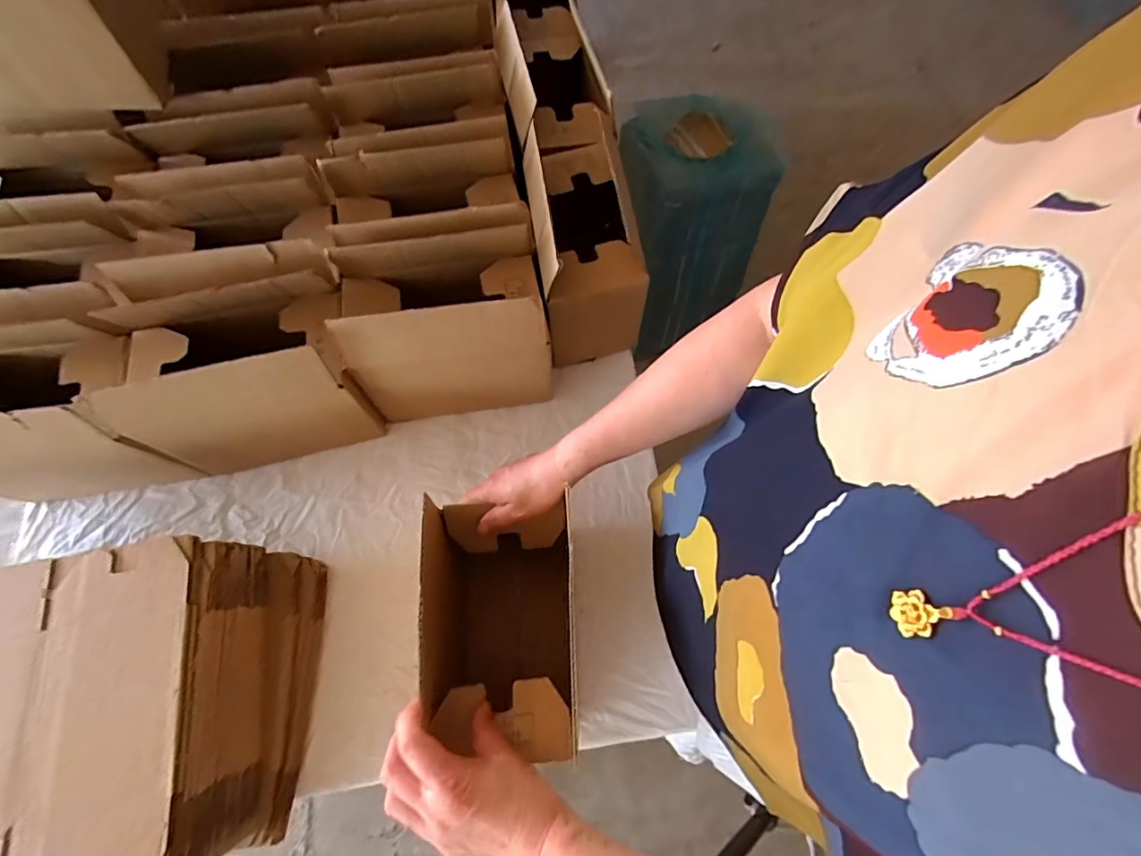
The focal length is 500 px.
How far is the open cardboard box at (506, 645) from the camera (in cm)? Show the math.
Edge pixels: (469, 504), (469, 755)
Real size ~ 25.5 cm
Apparent size = 755 - 504 = 251 px
Depth = focal length * real size / apparent size = 500 * 25.5 / 251 = 50.8 cm
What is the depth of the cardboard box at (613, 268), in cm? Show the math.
Edge pixels: (573, 107), (610, 355)
Real size ~ 34.3 cm
Apparent size = sqrt((610 - 573)**2 + (355 - 107)**2) = 251 px
Depth = focal length * real size / apparent size = 500 * 34.3 / 251 = 68.3 cm
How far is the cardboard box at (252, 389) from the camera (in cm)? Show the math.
Edge pixels: (78, 410), (324, 315)
Real size ~ 31.6 cm
Apparent size = sqrt((324 - 78)**2 + (410 - 315)**2) = 264 px
Depth = focal length * real size / apparent size = 500 * 31.6 / 264 = 59.8 cm
